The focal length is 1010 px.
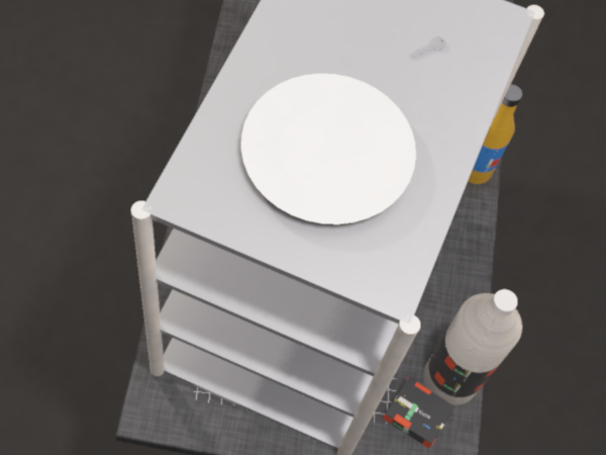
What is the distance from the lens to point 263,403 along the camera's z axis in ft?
5.02

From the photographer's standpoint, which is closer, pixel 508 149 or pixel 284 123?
pixel 284 123

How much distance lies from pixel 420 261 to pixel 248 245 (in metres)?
0.18

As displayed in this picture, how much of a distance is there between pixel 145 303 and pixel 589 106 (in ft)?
5.97

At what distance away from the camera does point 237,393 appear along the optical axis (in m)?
1.53

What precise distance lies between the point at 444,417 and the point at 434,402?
26 millimetres

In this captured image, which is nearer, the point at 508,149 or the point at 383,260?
the point at 383,260

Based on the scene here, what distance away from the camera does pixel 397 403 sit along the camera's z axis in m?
1.54

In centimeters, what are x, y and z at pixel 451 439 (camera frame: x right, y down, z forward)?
(22.6, 32.2, 154.6)

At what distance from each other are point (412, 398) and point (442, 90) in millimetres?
544

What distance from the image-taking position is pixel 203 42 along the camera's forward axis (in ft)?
9.01

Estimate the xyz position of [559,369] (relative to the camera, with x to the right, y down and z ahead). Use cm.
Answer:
(60.5, 33.5, 241.2)

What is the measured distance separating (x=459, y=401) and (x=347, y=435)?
226mm

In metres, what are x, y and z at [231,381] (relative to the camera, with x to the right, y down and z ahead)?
(-0.109, 0.235, 1.541)

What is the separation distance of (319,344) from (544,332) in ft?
4.46

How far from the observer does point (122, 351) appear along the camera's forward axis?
2327 mm

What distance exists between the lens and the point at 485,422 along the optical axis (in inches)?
91.93

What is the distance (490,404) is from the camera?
235.5 cm

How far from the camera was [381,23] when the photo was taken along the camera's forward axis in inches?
48.55

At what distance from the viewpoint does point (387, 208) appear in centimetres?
111.7
